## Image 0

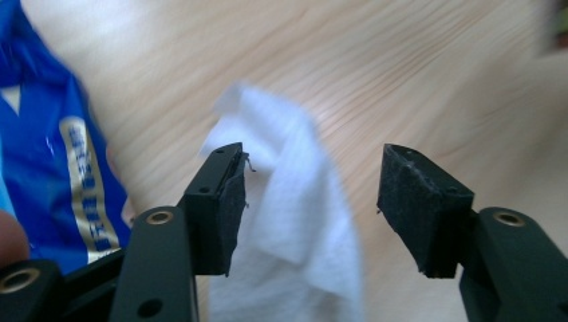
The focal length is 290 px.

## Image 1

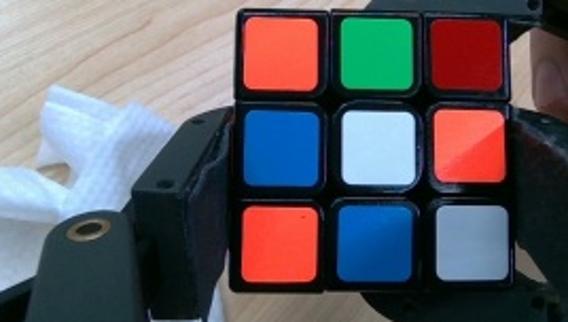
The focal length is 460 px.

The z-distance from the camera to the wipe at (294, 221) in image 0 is 14.0 cm.
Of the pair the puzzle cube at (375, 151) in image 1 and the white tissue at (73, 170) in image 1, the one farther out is the white tissue.
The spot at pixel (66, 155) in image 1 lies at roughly 20.1 cm from the camera.
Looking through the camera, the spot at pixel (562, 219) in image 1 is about 7.2 cm away.
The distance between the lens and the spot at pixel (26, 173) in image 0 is 9.6 cm.
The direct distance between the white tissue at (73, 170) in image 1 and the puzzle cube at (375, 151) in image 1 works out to 15.2 cm.
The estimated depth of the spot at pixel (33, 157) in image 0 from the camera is 10.0 cm.
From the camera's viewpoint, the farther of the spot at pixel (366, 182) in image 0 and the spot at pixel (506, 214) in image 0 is the spot at pixel (366, 182) in image 0.
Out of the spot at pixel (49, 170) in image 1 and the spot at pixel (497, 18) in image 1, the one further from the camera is the spot at pixel (49, 170) in image 1.
